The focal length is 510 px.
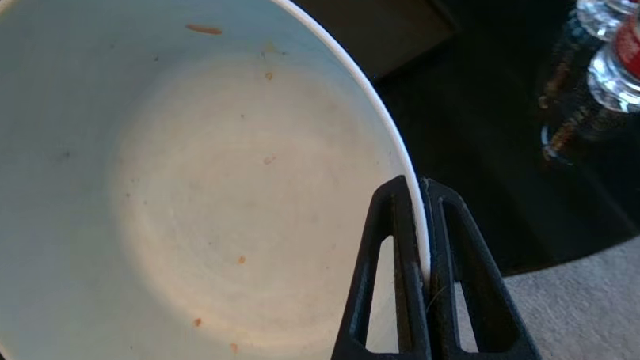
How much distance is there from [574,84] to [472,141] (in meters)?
0.109

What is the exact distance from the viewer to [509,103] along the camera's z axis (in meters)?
0.448

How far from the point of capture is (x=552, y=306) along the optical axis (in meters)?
0.798

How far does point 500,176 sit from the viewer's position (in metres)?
0.428

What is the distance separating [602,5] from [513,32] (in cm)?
7.7

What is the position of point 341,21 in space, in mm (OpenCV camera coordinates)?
(21, -144, 478)

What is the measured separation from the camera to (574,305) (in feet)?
2.606

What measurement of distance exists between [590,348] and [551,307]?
0.088 metres

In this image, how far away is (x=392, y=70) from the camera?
45.9 centimetres

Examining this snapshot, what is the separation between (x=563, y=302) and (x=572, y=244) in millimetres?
460

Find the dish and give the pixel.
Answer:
(169, 202)

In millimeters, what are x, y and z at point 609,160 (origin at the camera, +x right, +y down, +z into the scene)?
(252, -18, 422)

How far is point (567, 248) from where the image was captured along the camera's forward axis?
40.6 cm

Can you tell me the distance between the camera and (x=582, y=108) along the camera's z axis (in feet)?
1.433

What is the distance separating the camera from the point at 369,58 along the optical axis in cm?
46.3
